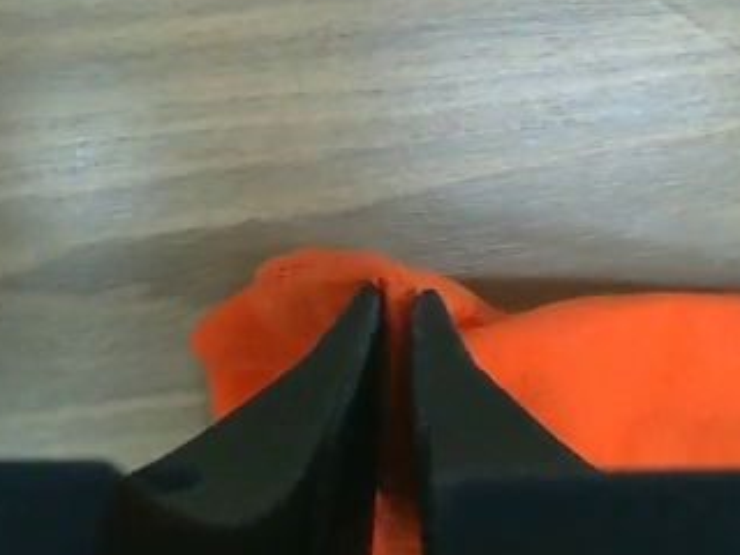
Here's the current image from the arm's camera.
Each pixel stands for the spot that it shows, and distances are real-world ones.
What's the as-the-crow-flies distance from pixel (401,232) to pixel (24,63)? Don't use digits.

Nine centimetres.

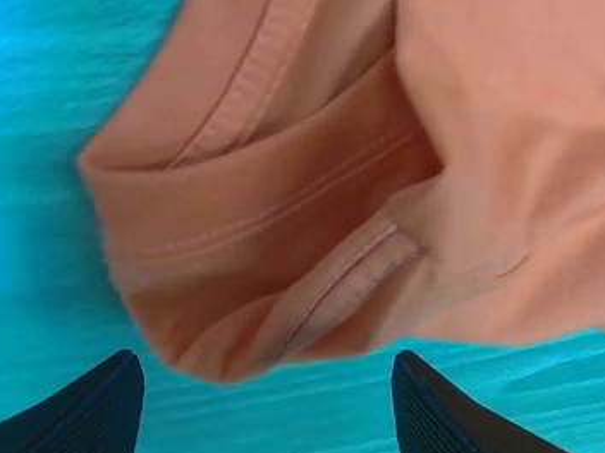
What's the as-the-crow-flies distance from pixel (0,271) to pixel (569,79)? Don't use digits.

Sixteen centimetres.

